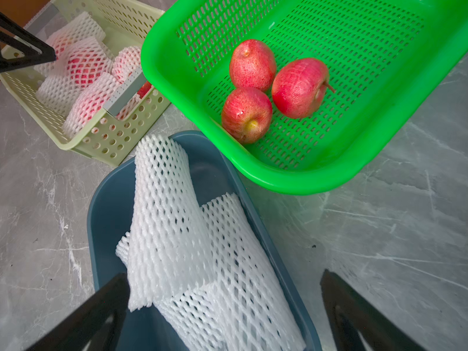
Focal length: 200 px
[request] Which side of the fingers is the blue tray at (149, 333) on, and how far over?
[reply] Measured sideways from the fingers, the position of the blue tray at (149, 333) is 0.082 metres left.
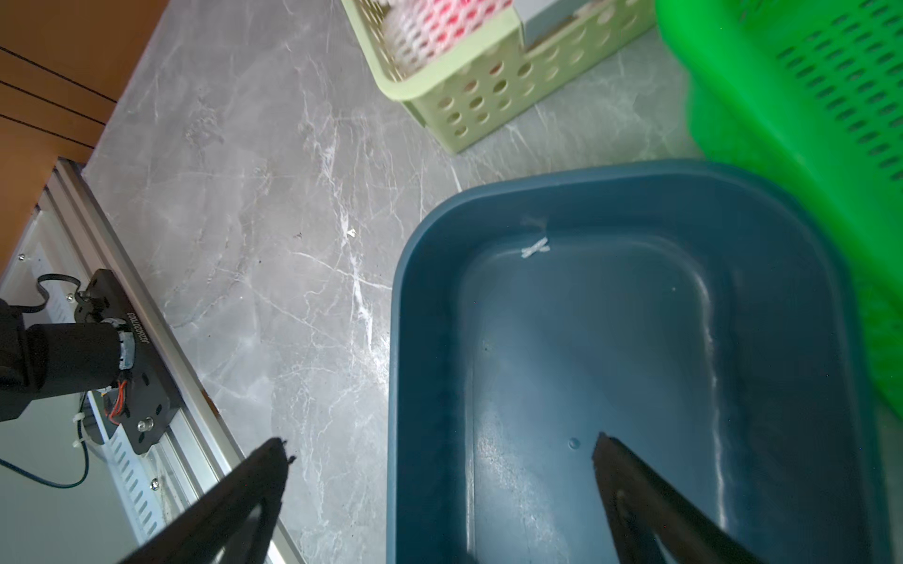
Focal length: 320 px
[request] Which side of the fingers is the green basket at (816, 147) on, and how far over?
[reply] Measured sideways from the fingers, the position of the green basket at (816, 147) is 0.114 metres right.
